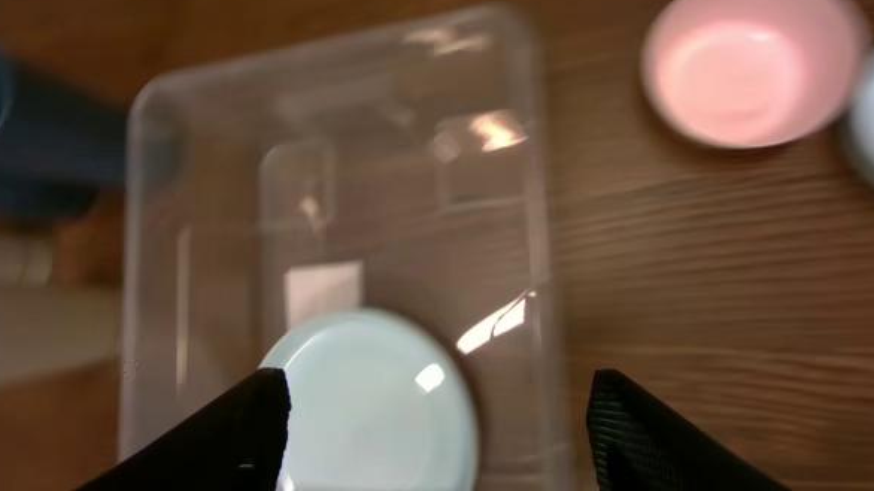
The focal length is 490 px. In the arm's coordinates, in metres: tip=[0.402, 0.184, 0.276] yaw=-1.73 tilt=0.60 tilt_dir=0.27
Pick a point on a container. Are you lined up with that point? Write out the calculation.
Container: pixel (355, 141)
Where the gripper would land, going straight down: (536, 307)
Offset right in the picture: about -0.156 m
Offset up in the picture: about 0.143 m
Picture right, in the arm's axes = (cos(yaw), sin(yaw)) = (cos(-1.73), sin(-1.73)) = (-0.159, -0.987)
Picture up, in the arm's axes = (-sin(yaw), cos(yaw)) = (0.987, -0.159)
Move = offset right * picture right + offset up * picture up = -0.156 * (-0.159, -0.987) + 0.143 * (0.987, -0.159) = (0.166, 0.131) m
Goal = tip + move = (0.402, 0.184) + (0.166, 0.131) = (0.568, 0.315) m
Distance to move = sqrt(0.166^2 + 0.131^2) = 0.211 m
Lined up (within 0.02 m)? 0.211 >= 0.02, so no
